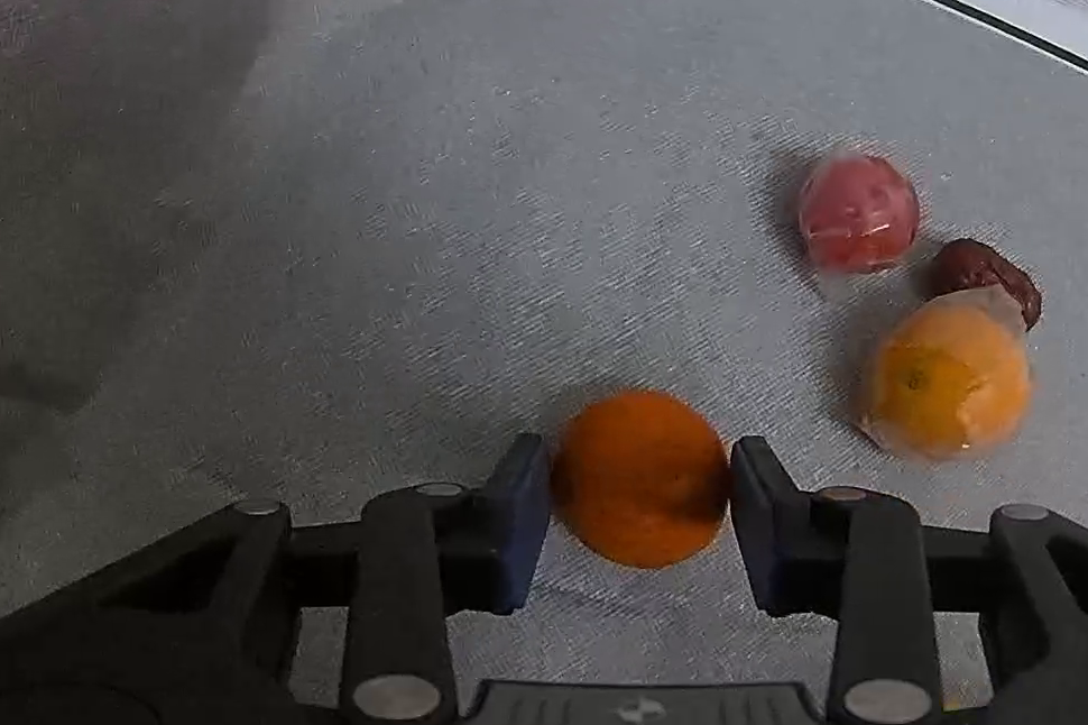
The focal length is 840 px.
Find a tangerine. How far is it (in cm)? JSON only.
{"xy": [644, 467], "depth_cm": 15.1}
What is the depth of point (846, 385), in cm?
20.6
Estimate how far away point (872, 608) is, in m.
0.077
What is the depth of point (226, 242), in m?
0.182
